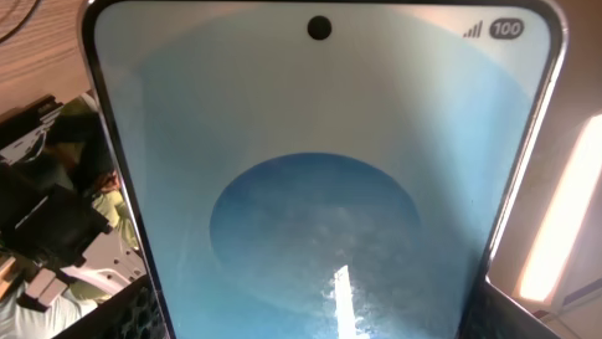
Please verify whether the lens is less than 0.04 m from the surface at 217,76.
no
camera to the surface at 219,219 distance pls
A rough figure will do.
approximately 0.08 m
